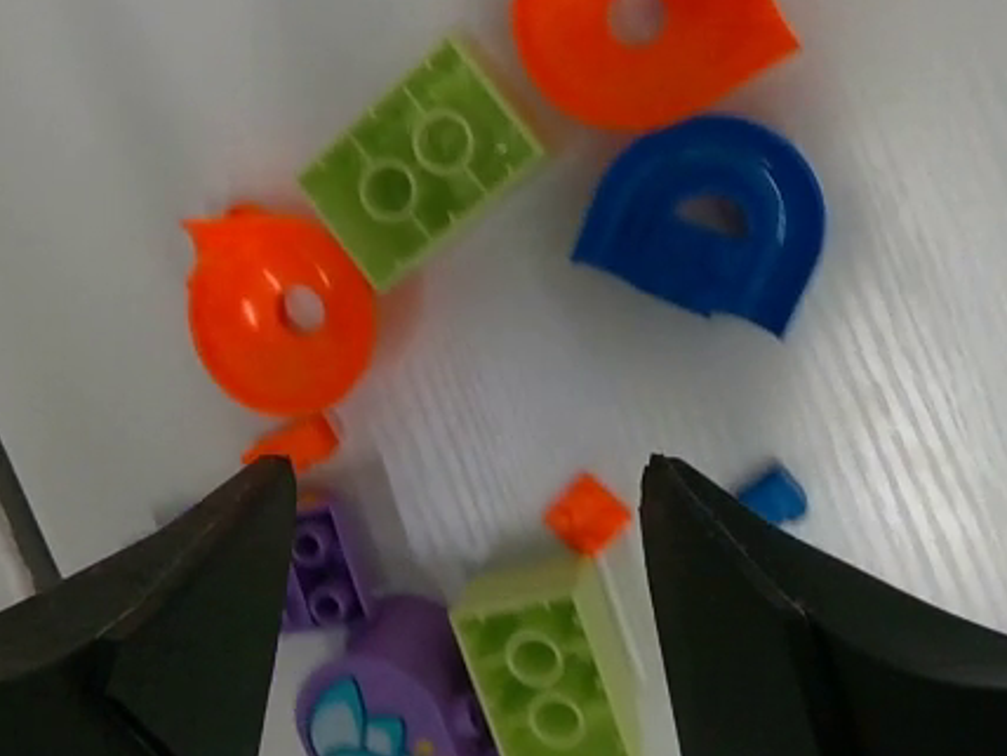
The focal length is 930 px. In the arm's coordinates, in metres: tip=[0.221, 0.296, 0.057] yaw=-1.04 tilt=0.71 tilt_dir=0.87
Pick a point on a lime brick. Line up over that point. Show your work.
Lime brick: pixel (544, 665)
Going straight down, the gripper lands at: (553, 377)
Error right in the image: about 0.002 m
Error up in the image: about -0.065 m
Image right, in the arm's axes = (cos(yaw), sin(yaw)) = (cos(-1.04), sin(-1.04)) = (0.506, -0.862)
Image up, in the arm's axes = (-sin(yaw), cos(yaw)) = (0.862, 0.506)
Move = error right * image right + error up * image up = 0.002 * (0.506, -0.862) + (-0.065) * (0.862, 0.506) = (-0.055, -0.035) m
Target = tip + move = (0.221, 0.296) + (-0.055, -0.035) = (0.166, 0.261) m
Distance to move = sqrt((-0.055)^2 + (-0.035)^2) = 0.065 m
Lined up to begin with (within 0.02 m)? 0.065 >= 0.02, so no
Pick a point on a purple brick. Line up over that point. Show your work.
Purple brick: pixel (325, 564)
Going straight down, the gripper lands at: (553, 377)
Error right in the image: about -0.053 m
Error up in the image: about -0.047 m
Image right, in the arm's axes = (cos(yaw), sin(yaw)) = (cos(-1.04), sin(-1.04)) = (0.506, -0.862)
Image up, in the arm's axes = (-sin(yaw), cos(yaw)) = (0.862, 0.506)
Move = error right * image right + error up * image up = -0.053 * (0.506, -0.862) + (-0.047) * (0.862, 0.506) = (-0.067, 0.022) m
Target = tip + move = (0.221, 0.296) + (-0.067, 0.022) = (0.154, 0.318) m
Distance to move = sqrt((-0.067)^2 + 0.022^2) = 0.071 m
Lined up to begin with (within 0.02 m)? 0.071 >= 0.02, so no
